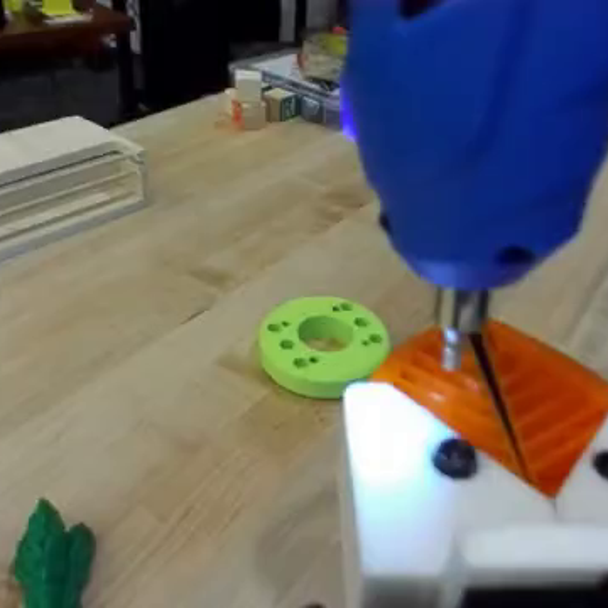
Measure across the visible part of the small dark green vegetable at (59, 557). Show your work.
True span ≈ 3.4 cm
Edge pixels: (15, 549), (91, 564)
Span in the image = √((91 − 15)² + (564 − 549)²) = 77 px
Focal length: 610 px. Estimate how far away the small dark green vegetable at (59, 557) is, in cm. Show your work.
Depth = focal length × true span ÷ span in the image = 610 × 3.4 ÷ 77 = 26.9 cm
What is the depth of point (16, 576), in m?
0.274
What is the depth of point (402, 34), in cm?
8.2
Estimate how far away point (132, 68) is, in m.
2.539
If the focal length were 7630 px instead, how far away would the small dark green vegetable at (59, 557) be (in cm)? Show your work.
Depth = focal length × true span ÷ span in the image = 7630 × 3.4 ÷ 77 = 336.9 cm
